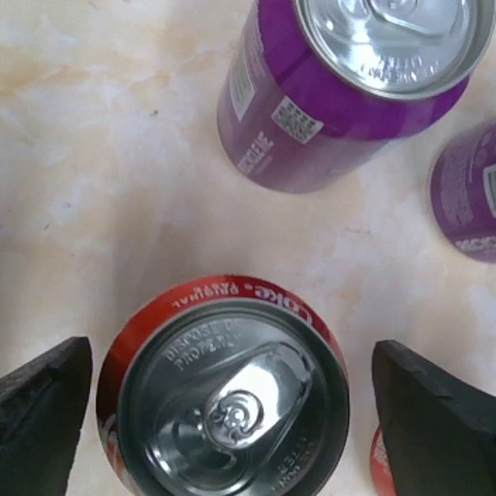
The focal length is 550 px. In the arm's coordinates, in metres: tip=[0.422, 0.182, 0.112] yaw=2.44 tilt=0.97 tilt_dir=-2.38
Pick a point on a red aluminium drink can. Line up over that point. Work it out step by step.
Red aluminium drink can: pixel (221, 405)
Spot straight below the gripper: (234, 351)
Gap right in the image ≈ -0.007 m
Gap up in the image ≈ -0.011 m
Image right, in the arm's axes = (cos(yaw), sin(yaw)) = (cos(2.44), sin(2.44)) = (-0.764, 0.645)
Image up, in the arm's axes = (-sin(yaw), cos(yaw)) = (-0.645, -0.764)
Move = gap right × image right + gap up × image up = -0.007 × (-0.764, 0.645) + (-0.011) × (-0.645, -0.764) = (0.012, 0.004) m
Goal = tip + move = (0.422, 0.182) + (0.012, 0.004) = (0.434, 0.186) m
Distance to move = √(0.012² + 0.004²) = 0.013 m
Lined up before the move (within 0.02 m)? 0.013 < 0.02, so yes
